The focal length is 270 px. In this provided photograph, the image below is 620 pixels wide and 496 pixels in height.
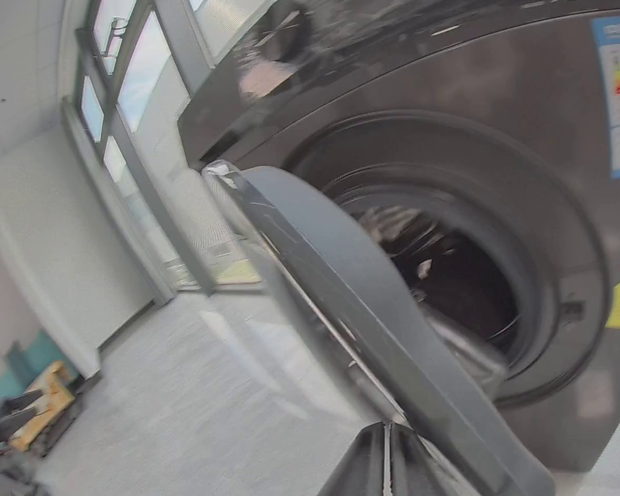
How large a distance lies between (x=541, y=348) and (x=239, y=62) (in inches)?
18.21

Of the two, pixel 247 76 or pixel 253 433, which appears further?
pixel 253 433

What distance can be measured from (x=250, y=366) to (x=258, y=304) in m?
0.660

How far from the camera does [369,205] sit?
0.903 feet

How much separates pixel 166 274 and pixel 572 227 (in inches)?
146.55

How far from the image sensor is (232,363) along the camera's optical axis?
1.354m

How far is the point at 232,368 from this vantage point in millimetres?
1305

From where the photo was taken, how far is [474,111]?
165 mm

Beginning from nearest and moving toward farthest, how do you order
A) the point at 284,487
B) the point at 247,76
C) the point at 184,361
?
the point at 247,76 < the point at 284,487 < the point at 184,361

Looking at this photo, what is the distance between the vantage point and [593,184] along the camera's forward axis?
0.126 meters

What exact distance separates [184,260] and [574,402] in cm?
267.1

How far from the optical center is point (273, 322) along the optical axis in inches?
60.11

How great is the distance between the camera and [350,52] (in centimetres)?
19.5

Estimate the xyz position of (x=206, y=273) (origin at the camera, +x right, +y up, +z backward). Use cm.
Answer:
(-96.0, -22.2, -254.5)

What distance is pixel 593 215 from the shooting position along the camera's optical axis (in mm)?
134

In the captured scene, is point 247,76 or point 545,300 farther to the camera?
point 247,76

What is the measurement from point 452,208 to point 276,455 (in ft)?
2.862

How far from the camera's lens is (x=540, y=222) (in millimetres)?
171

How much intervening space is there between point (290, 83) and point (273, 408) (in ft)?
3.284

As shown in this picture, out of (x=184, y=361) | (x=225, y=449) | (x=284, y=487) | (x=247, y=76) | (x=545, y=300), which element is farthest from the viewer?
(x=184, y=361)

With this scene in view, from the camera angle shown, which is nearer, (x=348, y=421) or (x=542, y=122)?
(x=542, y=122)

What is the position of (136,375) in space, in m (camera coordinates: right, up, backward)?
(-1.389, -0.920, -1.875)

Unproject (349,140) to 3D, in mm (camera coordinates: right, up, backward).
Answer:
(34, 101, -250)
